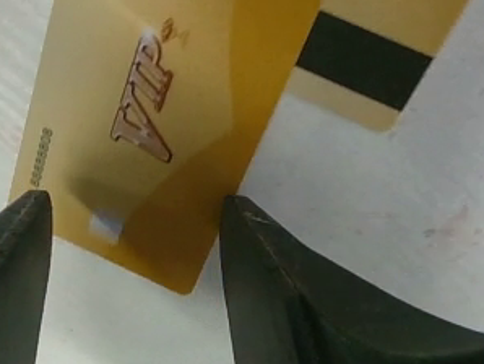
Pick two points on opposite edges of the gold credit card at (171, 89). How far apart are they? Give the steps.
Real span ≈ 5.3 cm
Edge pixels: (47, 33), (262, 131)
Span in the image = sqrt((262 - 47)^2 + (131 - 33)^2) = 236 px
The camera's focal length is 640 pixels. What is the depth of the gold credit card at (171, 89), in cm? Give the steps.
Depth = focal length * real span / span in the image = 640 * 5.3 / 236 = 14.4 cm
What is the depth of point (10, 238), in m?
0.112
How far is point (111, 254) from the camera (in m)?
0.167
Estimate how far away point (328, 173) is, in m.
0.139
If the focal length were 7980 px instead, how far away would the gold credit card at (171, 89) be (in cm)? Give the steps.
Depth = focal length * real span / span in the image = 7980 * 5.3 / 236 = 179.2 cm
